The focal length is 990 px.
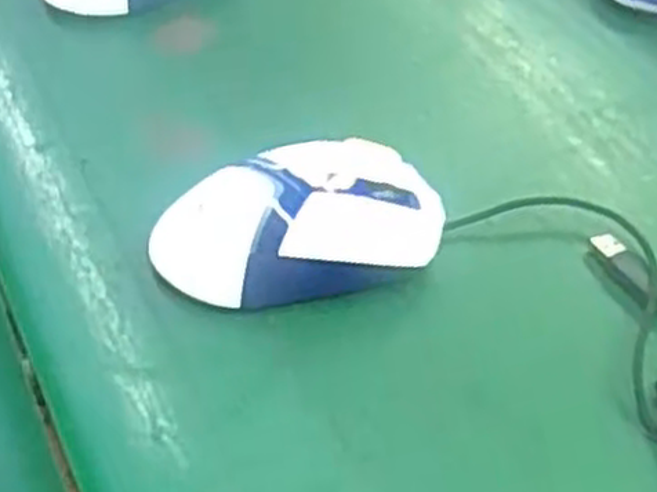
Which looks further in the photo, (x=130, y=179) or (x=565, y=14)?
(x=565, y=14)

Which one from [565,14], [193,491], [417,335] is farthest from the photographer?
[565,14]

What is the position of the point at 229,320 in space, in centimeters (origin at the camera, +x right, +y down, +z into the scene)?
(-4.1, 3.1, 40.9)

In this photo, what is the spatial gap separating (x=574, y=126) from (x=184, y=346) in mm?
241

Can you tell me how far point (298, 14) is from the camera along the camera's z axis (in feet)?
1.968

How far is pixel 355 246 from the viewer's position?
1.342 feet

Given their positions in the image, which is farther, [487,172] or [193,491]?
[487,172]

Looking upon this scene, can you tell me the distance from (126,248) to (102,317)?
3.5 centimetres

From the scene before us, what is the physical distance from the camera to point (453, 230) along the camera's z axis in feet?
1.480

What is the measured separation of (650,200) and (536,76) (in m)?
0.105

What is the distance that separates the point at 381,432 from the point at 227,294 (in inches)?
3.44

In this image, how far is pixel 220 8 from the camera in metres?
0.595

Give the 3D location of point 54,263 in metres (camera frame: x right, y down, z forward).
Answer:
(-0.121, 0.008, 0.434)

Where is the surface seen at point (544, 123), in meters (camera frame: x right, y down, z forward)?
(0.111, -0.063, 0.516)

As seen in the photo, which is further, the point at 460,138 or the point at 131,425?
the point at 460,138

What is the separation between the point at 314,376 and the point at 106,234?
119mm

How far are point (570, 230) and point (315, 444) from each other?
0.166 meters

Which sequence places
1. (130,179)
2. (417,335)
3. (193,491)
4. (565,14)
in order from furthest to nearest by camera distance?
(565,14) > (130,179) > (417,335) > (193,491)

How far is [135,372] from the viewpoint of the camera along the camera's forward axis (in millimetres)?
390

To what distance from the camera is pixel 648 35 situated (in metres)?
0.574

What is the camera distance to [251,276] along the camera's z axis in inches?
16.07

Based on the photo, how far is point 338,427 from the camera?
0.375 meters

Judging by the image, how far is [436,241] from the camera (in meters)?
0.434
